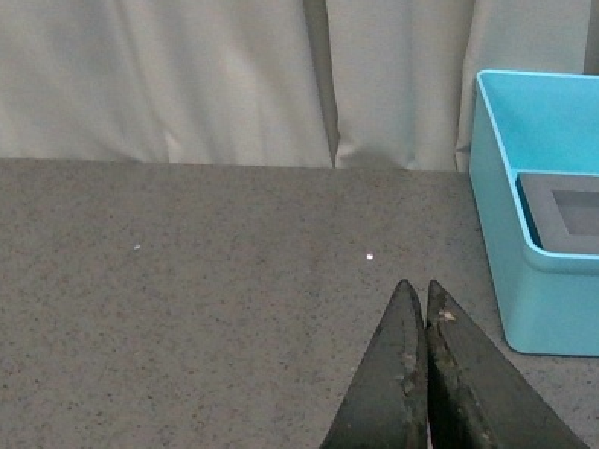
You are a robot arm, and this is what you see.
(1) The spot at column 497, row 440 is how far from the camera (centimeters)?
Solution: Approx. 6.5 centimeters
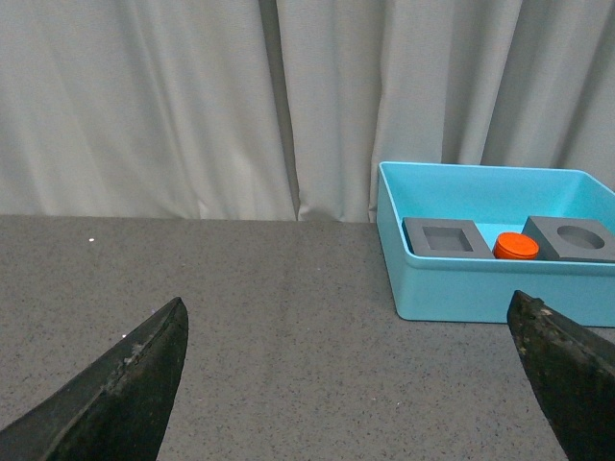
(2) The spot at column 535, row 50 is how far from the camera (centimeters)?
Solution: Approx. 51.7 centimeters
